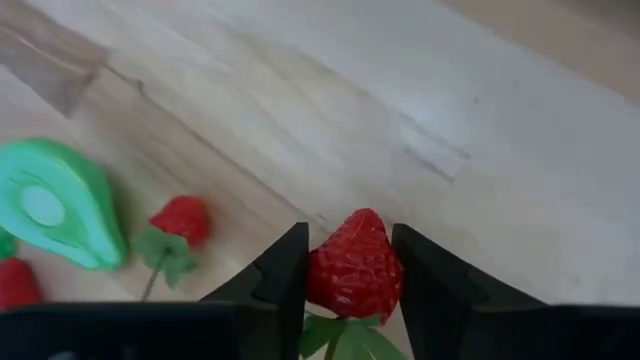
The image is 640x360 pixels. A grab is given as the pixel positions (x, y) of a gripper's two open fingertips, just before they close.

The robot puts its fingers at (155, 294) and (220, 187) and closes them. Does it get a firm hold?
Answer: Yes

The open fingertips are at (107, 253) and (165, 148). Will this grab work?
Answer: No

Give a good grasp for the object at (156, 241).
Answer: [[147, 210], [226, 271]]

